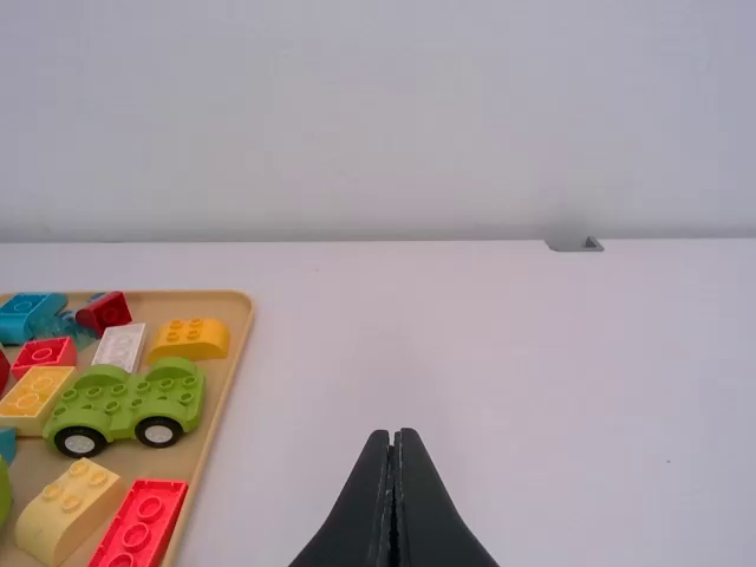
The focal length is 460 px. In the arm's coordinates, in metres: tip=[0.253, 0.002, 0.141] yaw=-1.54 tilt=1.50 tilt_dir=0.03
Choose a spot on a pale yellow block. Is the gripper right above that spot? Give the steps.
Pale yellow block: pixel (70, 514)
Spot straight below the gripper: below the picture
Offset right in the picture: about -0.175 m
Offset up in the picture: about 0.088 m
Picture right, in the arm's axes = (cos(yaw), sin(yaw)) = (cos(-1.54), sin(-1.54)) = (0.031, -1.000)
Picture up, in the arm's axes = (-sin(yaw), cos(yaw)) = (1.000, 0.031)
Move = offset right * picture right + offset up * picture up = -0.175 * (0.031, -1.000) + 0.088 * (1.000, 0.031) = (0.083, 0.178) m
Goal = tip + move = (0.253, 0.002) + (0.083, 0.178) = (0.336, 0.180) m
Distance to move = sqrt(0.083^2 + 0.178^2) = 0.196 m
Lined up (within 0.02 m)? 0.196 >= 0.02, so no
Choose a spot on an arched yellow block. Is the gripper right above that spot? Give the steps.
Arched yellow block: pixel (191, 340)
Spot straight below the gripper: below the picture
Offset right in the picture: about -0.162 m
Offset up in the picture: about 0.237 m
Picture right, in the arm's axes = (cos(yaw), sin(yaw)) = (cos(-1.54), sin(-1.54)) = (0.031, -1.000)
Picture up, in the arm's axes = (-sin(yaw), cos(yaw)) = (1.000, 0.031)
Move = offset right * picture right + offset up * picture up = -0.162 * (0.031, -1.000) + 0.237 * (1.000, 0.031) = (0.232, 0.169) m
Goal = tip + move = (0.253, 0.002) + (0.232, 0.169) = (0.485, 0.171) m
Distance to move = sqrt(0.232^2 + 0.169^2) = 0.287 m
Lined up (within 0.02 m)? 0.287 >= 0.02, so no
